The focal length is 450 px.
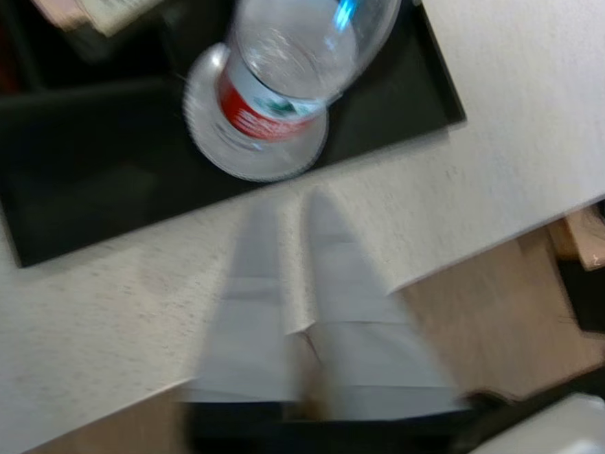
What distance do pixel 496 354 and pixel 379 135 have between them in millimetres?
1229

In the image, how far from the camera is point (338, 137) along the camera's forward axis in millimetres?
369

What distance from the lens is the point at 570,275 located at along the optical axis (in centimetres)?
146.6

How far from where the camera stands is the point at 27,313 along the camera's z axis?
27.0cm

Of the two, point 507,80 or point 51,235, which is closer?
point 51,235

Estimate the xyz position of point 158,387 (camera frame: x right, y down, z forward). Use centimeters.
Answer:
(-9.8, 10.9, 29.3)

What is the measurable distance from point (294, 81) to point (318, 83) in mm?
12

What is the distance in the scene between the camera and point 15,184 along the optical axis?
275mm

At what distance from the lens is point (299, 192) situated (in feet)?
1.157

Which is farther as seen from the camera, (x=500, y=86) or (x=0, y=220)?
(x=500, y=86)

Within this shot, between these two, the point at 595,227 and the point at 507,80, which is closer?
the point at 507,80

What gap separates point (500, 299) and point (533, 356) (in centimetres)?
21.1

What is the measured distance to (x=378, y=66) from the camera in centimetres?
39.4

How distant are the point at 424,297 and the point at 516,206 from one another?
3.153 feet

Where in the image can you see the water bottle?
(291, 66)

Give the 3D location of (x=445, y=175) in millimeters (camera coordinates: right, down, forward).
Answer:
(123, -45, 407)

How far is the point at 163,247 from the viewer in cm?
30.8

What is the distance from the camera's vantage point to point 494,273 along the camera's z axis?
1423 millimetres
